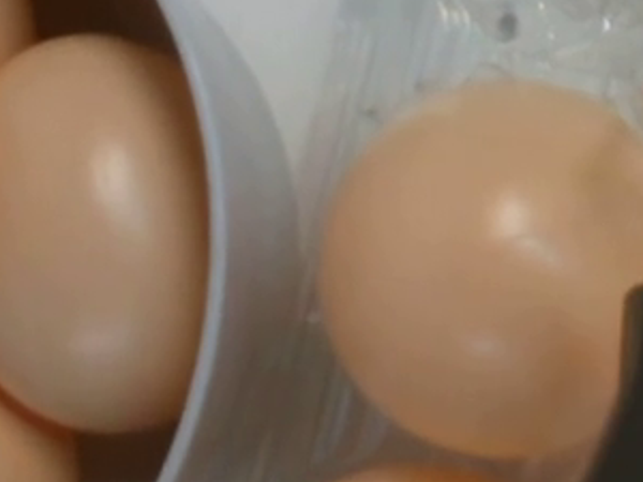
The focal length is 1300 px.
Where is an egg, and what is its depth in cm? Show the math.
Position in the image: (73, 260)
Edges: (72, 37), (72, 425)
Apparent span = 425 - 37 = 388 px
True span ≈ 4.9 cm
Depth = focal length × true span / apparent span = 1300 × 4.9 / 388 = 16.4 cm
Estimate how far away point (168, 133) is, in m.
0.164
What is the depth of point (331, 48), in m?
0.194
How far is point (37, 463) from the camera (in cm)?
16.8
